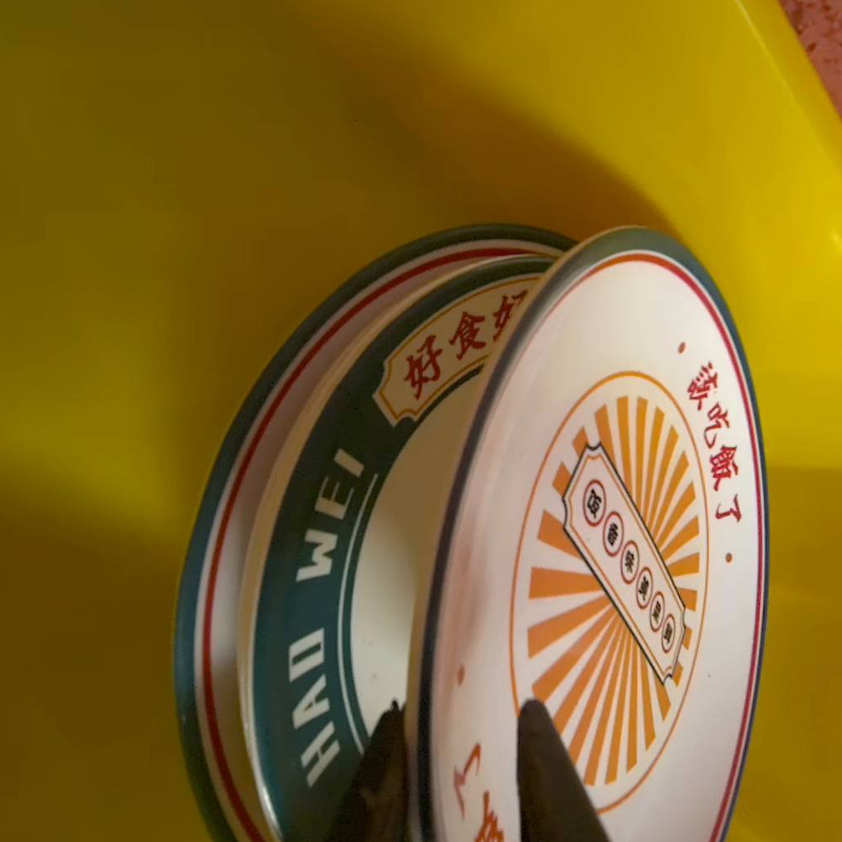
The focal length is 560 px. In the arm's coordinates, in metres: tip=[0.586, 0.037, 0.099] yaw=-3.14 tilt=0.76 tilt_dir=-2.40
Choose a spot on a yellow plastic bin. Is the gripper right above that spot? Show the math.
Yellow plastic bin: at (41, 154)
Where the gripper would land: (452, 733)
Error right in the picture ≈ -0.058 m
Error up in the picture ≈ 0.104 m
Picture right, in the arm's axes = (cos(yaw), sin(yaw)) = (cos(-3.14), sin(-3.14)) = (-1.000, -0.002)
Picture up, in the arm's axes = (-sin(yaw), cos(yaw)) = (0.002, -1.000)
Move = error right · picture right + error up · picture up = -0.058 · (-1.000, -0.002) + 0.104 · (0.002, -1.000) = (0.058, -0.104) m
Goal = tip + move = (0.586, 0.037) + (0.058, -0.104) = (0.644, -0.067) m
Distance to move = √(0.058² + (-0.104)²) = 0.119 m
Lined up (within 0.02 m)? 0.119 ≥ 0.02, so no
